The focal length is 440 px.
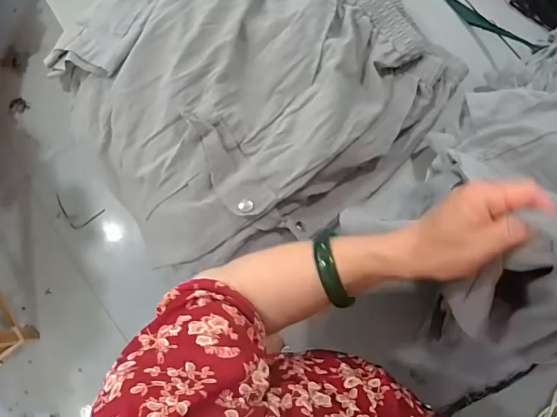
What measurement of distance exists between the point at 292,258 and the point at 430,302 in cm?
25.8

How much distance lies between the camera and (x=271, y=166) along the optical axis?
499 mm

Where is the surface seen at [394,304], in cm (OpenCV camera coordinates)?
(14.9, 12.6, 53.9)

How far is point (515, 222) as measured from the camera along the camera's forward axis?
263 mm

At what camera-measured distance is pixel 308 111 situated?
508mm

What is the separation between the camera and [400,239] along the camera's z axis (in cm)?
30.5

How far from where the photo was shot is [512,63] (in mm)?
543

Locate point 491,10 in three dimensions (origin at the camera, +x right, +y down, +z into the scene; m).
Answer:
(0.376, -0.329, 0.629)

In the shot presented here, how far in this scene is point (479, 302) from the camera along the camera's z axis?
1.075 feet

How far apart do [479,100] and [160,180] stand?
1.347ft

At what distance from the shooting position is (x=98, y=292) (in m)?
1.297

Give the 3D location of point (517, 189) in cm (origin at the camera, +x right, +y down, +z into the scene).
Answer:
(15.9, -0.8, 25.9)

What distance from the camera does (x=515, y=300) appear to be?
39.6 cm

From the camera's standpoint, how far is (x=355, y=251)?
329 millimetres
